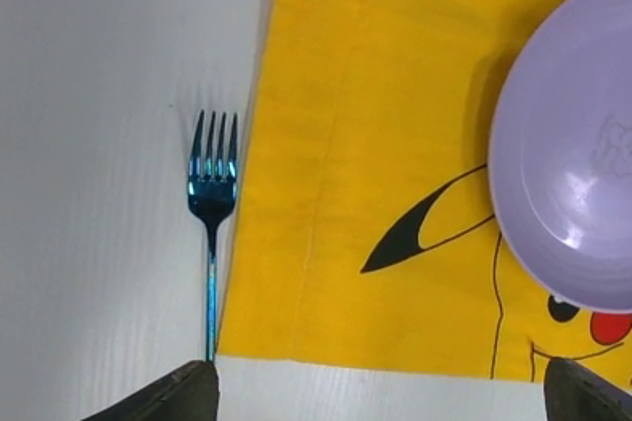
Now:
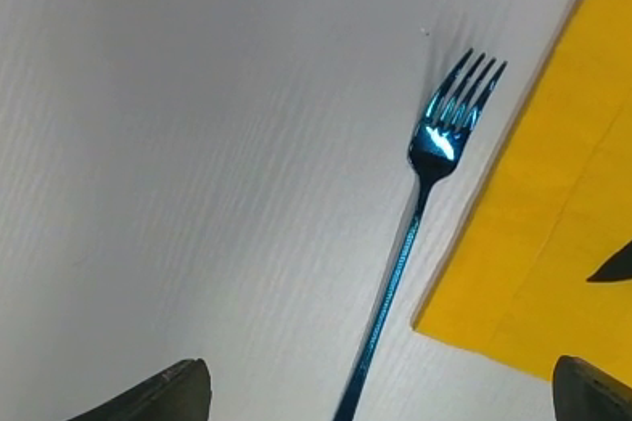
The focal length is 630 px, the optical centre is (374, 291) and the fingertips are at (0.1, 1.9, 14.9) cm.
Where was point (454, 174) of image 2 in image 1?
[228, 214]
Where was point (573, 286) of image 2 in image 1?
[350, 280]
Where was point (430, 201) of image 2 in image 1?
[218, 242]
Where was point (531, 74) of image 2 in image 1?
[245, 112]
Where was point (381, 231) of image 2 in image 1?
[188, 283]
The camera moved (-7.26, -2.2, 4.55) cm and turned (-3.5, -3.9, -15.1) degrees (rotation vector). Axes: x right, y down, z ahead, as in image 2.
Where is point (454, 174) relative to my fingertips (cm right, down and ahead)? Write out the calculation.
Match in image 1: (228, 214)
Lens distortion: small
Corrected for the turn = (228, 214) rotated by (3.5, 3.9, 15.1) degrees = (301, 146)
Parallax in x = 301 − 454 = -153 px
Pixels from centre = 301 − 374 = -73 px
Depth = (focal length × move right − pixels from centre × move ahead) / parallax = (630 × (-7.26) − (-73) × 4.55) / (-153) = (-4573.8 − (-332.15)) / (-153) = -4241.65 / (-153) = 27.7 cm
Right of the camera = (x − centre x) × depth / focal length = (454 − 374) × 27.7 / 630 = 3.5 cm
Down from the camera = (y − centre y) × depth / focal length = (174 − 291) × 27.7 / 630 = -5.1 cm
From the fingertips = (right, down, depth) − fingertips = (3.5, -5.1, 27.7) − (0.1, 1.9, 14.9) = (3.4, -7.0, 12.8) cm
Between the fingers? no
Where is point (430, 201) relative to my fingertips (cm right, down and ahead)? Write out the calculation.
Match in image 1: (218, 242)
Lens distortion: small
Corrected for the turn = (218, 242) rotated by (3.5, 3.9, 15.1) degrees = (284, 171)
Parallax in x = 284 − 430 = -146 px
Pixels from centre = 284 − 374 = -90 px
Depth = (focal length × move right − pixels from centre × move ahead) / parallax = (630 × (-7.26) − (-90) × 4.55) / (-146) = (-4573.8 − (-409.5)) / (-146) = -4164.3 / (-146) = 28.5 cm
Right of the camera = (x − centre x) × depth / focal length = (430 − 374) × 28.5 / 630 = 2.5 cm
Down from the camera = (y − centre y) × depth / focal length = (201 − 291) × 28.5 / 630 = -4.1 cm
From the fingertips = (right, down, depth) − fingertips = (2.5, -4.1, 28.5) − (0.1, 1.9, 14.9) = (2.4, -6.0, 13.6) cm
Between the fingers? no
